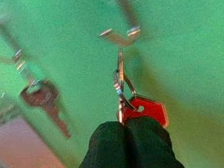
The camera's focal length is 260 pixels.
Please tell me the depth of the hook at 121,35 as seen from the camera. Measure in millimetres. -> 101 millimetres
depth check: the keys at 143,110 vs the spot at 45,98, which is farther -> the spot at 45,98
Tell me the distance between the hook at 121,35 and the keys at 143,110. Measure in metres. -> 0.034 metres
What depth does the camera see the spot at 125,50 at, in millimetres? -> 105 millimetres
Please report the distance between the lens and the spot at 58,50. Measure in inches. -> 5.1 inches
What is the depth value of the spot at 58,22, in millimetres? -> 117 millimetres
